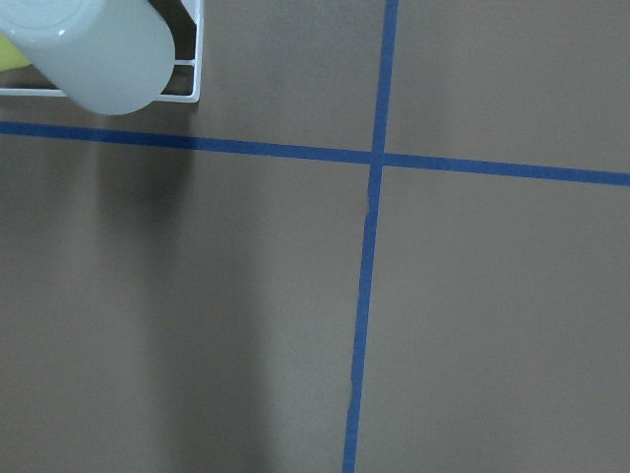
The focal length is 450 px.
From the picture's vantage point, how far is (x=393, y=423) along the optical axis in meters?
0.372

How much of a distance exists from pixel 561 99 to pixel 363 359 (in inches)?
10.31

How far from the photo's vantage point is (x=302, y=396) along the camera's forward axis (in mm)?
371

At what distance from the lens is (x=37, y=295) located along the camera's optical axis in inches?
14.35

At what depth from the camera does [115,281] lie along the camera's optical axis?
0.365 meters

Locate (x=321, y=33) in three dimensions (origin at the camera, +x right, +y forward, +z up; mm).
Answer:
(4, 358, 158)

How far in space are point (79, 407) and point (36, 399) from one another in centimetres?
3.5

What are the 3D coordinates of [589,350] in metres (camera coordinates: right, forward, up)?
(0.223, 0.371, -0.094)

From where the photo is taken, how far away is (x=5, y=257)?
0.363m

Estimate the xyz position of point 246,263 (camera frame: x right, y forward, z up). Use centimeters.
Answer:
(-5.6, 36.6, -2.3)

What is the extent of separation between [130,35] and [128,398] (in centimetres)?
27.7

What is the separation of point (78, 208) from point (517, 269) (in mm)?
355

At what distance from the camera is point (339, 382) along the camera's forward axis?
37.1cm

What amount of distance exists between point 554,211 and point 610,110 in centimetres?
9.2

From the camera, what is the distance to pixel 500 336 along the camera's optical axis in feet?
1.214

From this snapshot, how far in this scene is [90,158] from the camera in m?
0.360

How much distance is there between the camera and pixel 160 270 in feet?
1.197

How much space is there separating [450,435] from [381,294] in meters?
0.130
